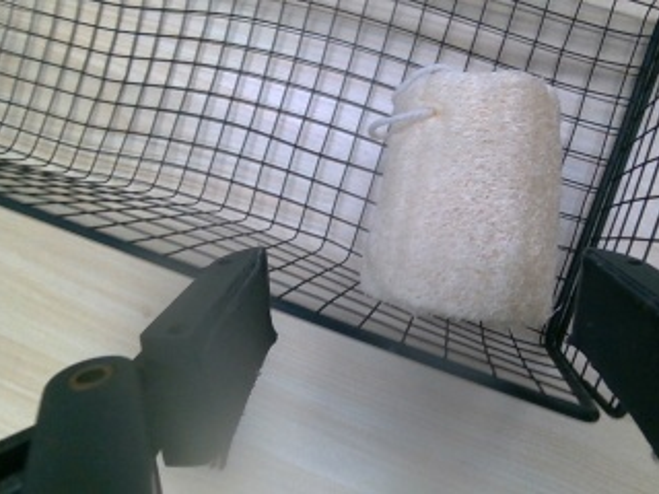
How far back from the lens is the pale loofah sponge at pixel (464, 221)? (Unit: cm) Leave out the unit. 13.3
would the pale loofah sponge at pixel (464, 221) be more than 3cm across
True or false? true
